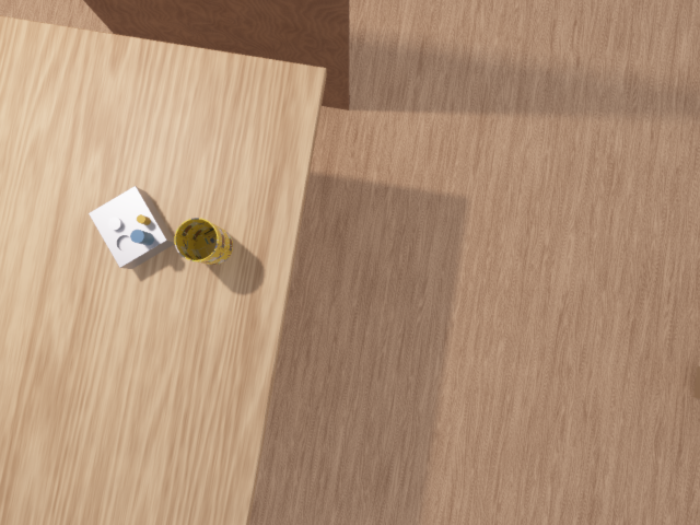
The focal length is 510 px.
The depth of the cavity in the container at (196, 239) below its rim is 98 millimetres.
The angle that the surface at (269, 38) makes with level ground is 90°.
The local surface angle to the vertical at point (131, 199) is 90°.
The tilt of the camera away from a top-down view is 4°.
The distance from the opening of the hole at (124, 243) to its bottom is 8 millimetres.
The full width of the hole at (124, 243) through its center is 26 millimetres.
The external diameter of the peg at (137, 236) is 22 millimetres.
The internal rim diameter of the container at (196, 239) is 63 millimetres.
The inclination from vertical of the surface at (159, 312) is 90°.
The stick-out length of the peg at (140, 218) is 23 millimetres.
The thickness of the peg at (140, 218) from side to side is 15 millimetres.
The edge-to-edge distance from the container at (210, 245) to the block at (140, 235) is 33 millimetres.
